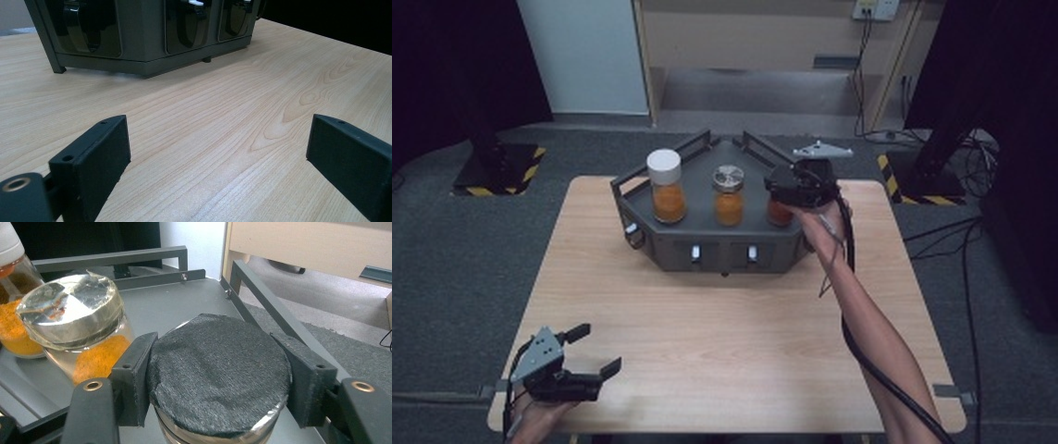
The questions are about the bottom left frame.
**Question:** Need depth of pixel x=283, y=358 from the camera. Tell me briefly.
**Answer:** Approximately 8.0 centimeters.

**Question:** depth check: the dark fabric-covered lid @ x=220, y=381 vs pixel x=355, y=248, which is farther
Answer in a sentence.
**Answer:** Pixel x=355, y=248 is further away.

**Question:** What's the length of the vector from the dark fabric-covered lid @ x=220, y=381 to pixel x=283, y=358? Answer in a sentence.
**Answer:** My estimate is 2.9 centimeters.

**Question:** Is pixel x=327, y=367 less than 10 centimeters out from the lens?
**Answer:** yep

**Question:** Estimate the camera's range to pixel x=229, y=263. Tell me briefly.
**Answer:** About 179.5 centimeters.

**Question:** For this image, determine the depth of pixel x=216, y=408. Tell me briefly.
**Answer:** Somewhere near 6.5 centimeters.

